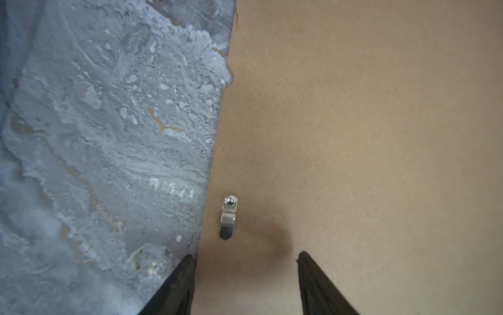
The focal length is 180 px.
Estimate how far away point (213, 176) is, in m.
0.099
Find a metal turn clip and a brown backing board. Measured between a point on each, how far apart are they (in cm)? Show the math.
Metal turn clip: at (228, 217), depth ≈ 9.7 cm
Brown backing board: at (354, 137), depth ≈ 10.6 cm
Gap in the image plane ≈ 8.6 cm
Depth gap = 10.6 - 9.7 = 0.9 cm
Distance = √(gap in the image plane² + depth gap²) = √(8.6² + 0.9²) = 8.6 cm
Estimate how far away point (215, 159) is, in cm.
10.0
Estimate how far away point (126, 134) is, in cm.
9.3
